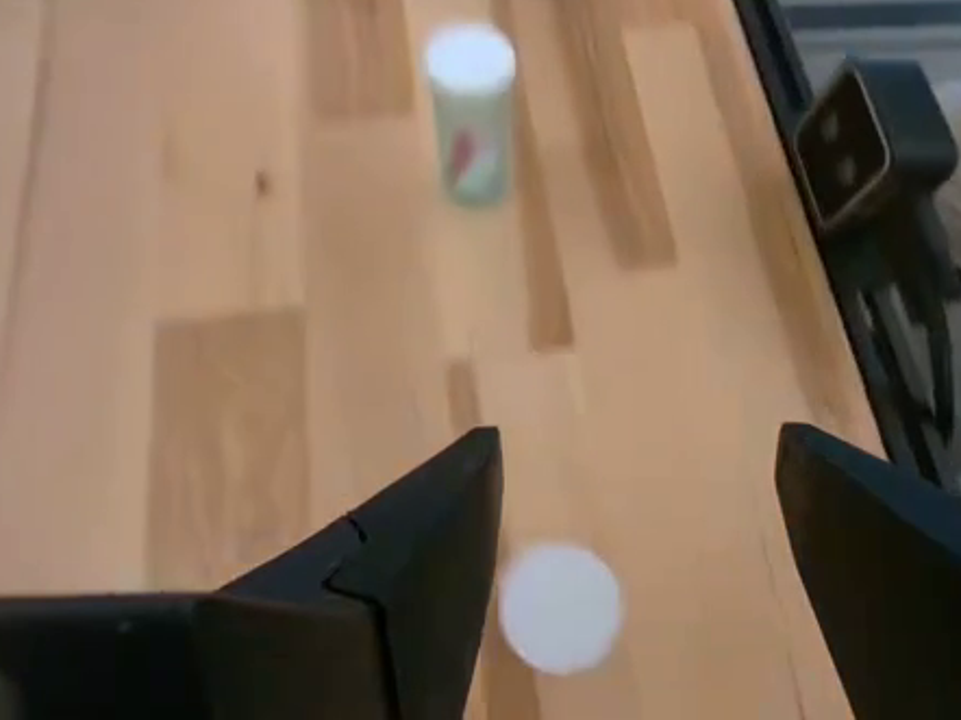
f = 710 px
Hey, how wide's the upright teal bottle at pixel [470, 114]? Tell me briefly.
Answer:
Somewhere near 2.3 cm.
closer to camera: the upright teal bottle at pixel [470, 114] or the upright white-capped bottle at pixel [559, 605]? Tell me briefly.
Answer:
Closer: the upright white-capped bottle
